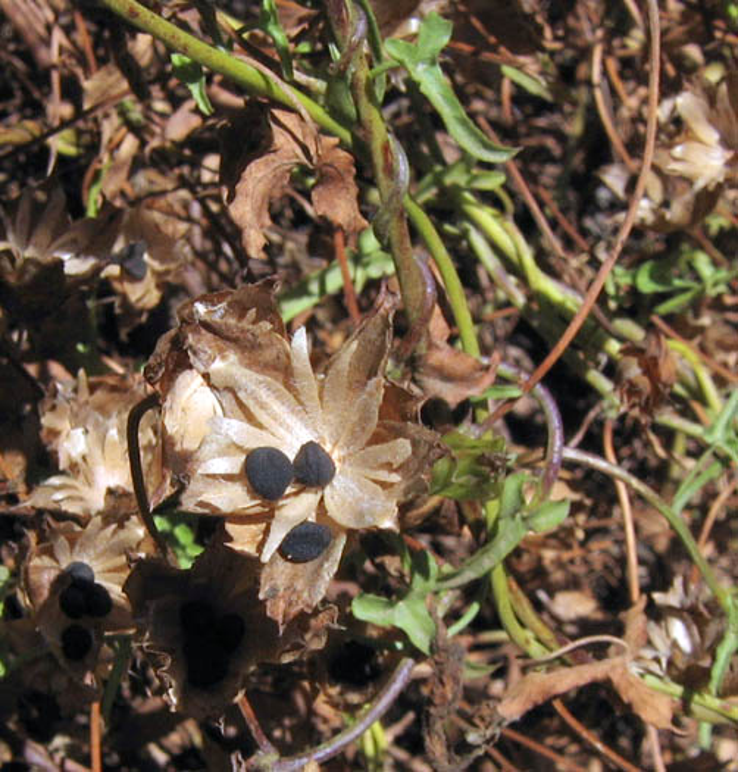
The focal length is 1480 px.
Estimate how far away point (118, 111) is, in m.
0.185
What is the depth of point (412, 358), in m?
0.157
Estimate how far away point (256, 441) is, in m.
0.136
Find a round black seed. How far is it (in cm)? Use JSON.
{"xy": [268, 472], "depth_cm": 13.2}
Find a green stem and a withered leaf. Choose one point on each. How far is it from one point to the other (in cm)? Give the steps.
Green stem: at (446, 275), depth ≈ 15.9 cm
Withered leaf: at (277, 171), depth ≈ 15.5 cm
Gap in the image plane ≈ 2.1 cm
Depth gap = 15.9 - 15.5 = 0.4 cm
Total distance = √(gap in the image plane² + depth gap²) = √(2.1² + 0.4²) = 2.1 cm
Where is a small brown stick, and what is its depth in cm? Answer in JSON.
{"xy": [140, 471], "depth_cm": 14.3}
